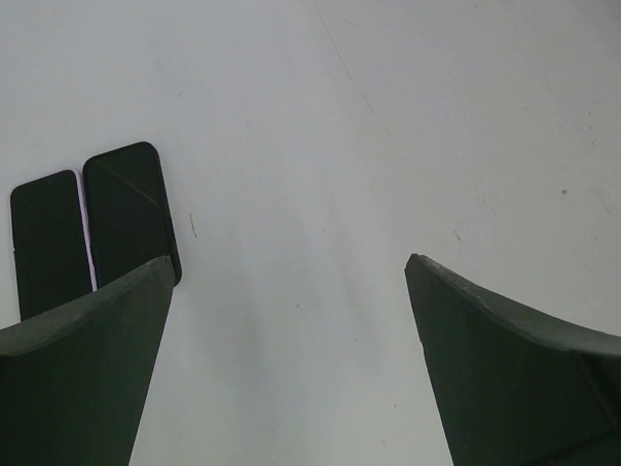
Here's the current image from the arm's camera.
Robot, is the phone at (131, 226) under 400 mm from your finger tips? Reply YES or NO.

YES.

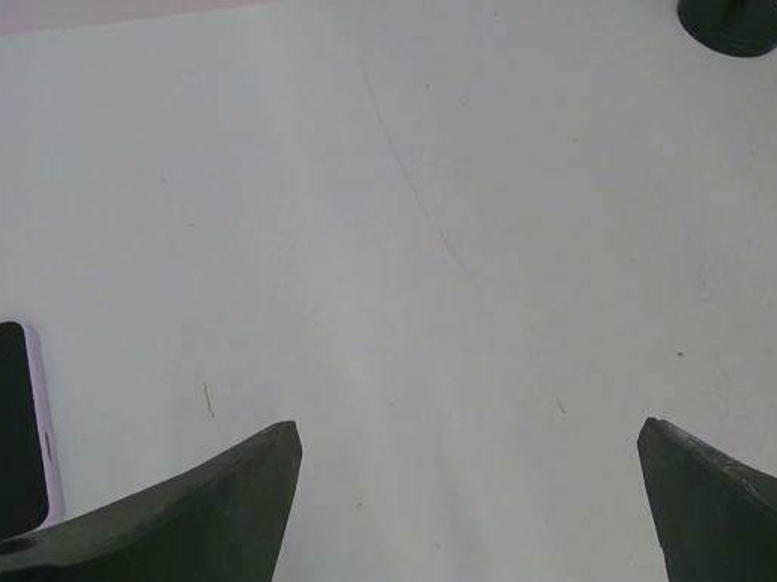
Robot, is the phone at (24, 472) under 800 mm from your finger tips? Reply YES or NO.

YES.

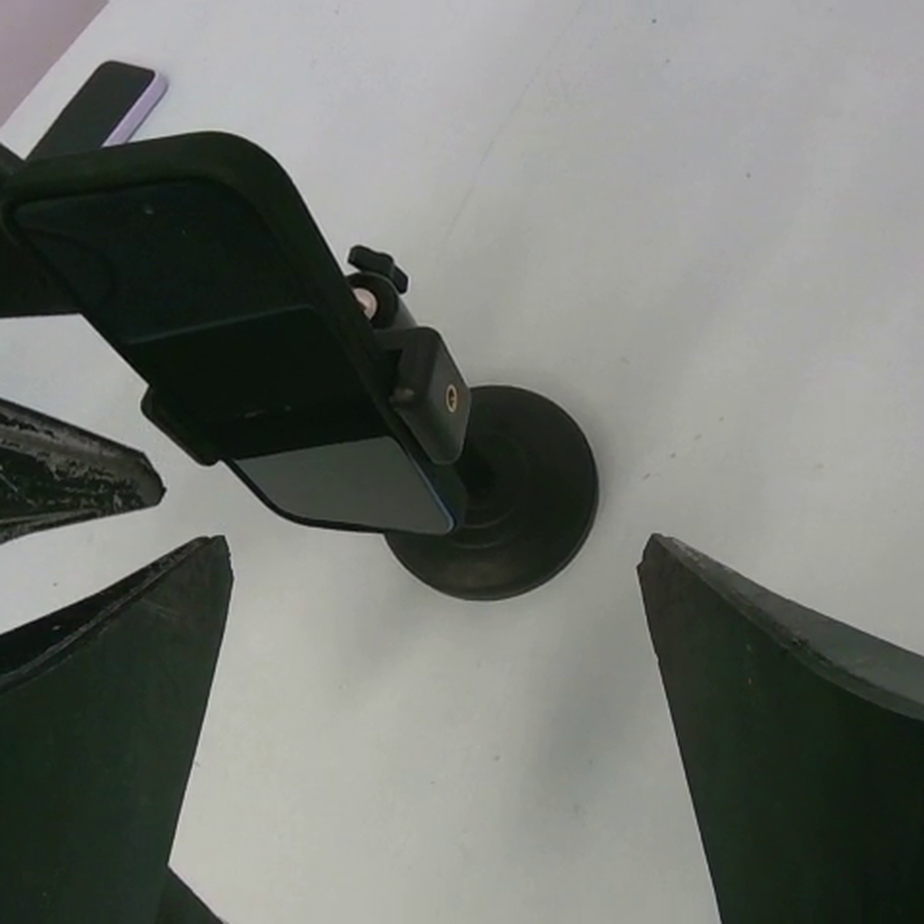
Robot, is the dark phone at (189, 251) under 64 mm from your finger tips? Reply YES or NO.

NO.

